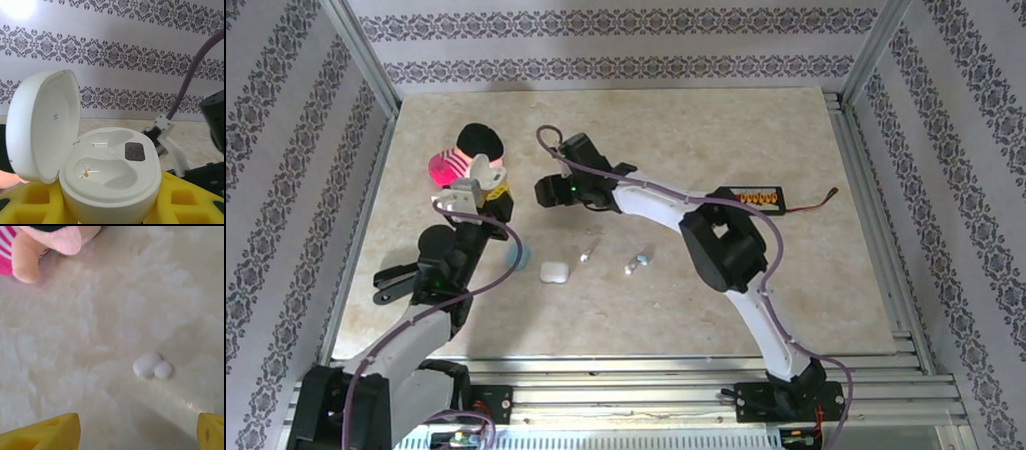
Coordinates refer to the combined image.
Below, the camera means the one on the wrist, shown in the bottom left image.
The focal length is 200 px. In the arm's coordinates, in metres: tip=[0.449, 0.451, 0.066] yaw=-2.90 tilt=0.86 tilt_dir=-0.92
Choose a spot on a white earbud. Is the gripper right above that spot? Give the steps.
White earbud: at (152, 366)
Spot straight below the gripper: (168, 419)
Error right in the image ≈ -0.009 m
Error up in the image ≈ 0.038 m
Image right, in the arm's axes = (cos(yaw), sin(yaw)) = (cos(-2.90), sin(-2.90)) = (-0.971, -0.239)
Image up, in the arm's axes = (-sin(yaw), cos(yaw)) = (0.239, -0.971)
Move = error right × image right + error up × image up = -0.009 × (-0.971, -0.239) + 0.038 × (0.239, -0.971) = (0.018, -0.035) m
New position = tip + move = (0.449, 0.451) + (0.018, -0.035) = (0.467, 0.416) m
Distance to move = √(0.018² + (-0.035)²) = 0.039 m
Lined up (within 0.02 m)? 0.039 ≥ 0.02, so no
